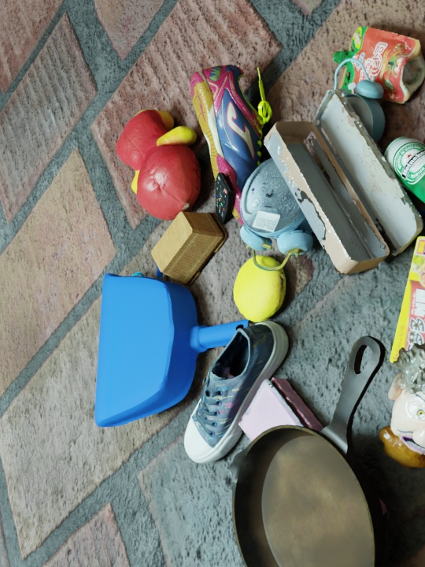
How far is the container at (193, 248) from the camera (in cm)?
111.6
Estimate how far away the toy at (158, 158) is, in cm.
117.6
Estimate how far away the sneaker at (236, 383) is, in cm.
99.8
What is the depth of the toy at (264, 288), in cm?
100.9
